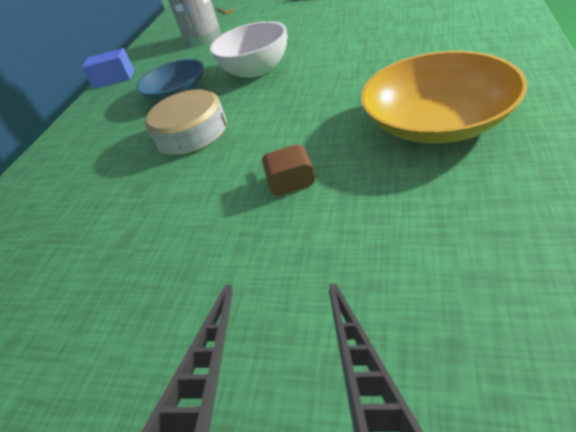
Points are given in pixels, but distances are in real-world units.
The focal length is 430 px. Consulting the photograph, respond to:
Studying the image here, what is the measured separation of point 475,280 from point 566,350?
0.061m

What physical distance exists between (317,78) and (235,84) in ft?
0.368

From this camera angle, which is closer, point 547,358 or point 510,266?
point 547,358

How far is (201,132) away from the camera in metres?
0.451

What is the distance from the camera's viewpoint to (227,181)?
0.415m

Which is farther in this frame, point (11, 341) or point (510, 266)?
point (11, 341)

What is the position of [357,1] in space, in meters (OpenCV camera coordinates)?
(0.109, -0.339, 0.682)

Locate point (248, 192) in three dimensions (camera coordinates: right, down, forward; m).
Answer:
(-0.036, -0.022, 0.397)

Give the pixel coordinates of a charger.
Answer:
(288, 170)

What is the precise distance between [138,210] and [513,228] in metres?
0.319

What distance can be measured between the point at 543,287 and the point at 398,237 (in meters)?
0.096

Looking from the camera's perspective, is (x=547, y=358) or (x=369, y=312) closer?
(x=547, y=358)

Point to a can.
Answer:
(185, 122)

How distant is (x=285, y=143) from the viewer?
440mm

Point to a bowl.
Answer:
(443, 96)

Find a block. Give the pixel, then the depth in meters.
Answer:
[108, 68], 0.637 meters

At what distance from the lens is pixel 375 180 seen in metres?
0.371

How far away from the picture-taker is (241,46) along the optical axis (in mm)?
597

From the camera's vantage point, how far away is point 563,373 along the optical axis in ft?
0.757

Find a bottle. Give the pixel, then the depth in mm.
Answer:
[189, 1], 645 mm

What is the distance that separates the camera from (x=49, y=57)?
88.4cm

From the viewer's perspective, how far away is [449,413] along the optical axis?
0.229 m
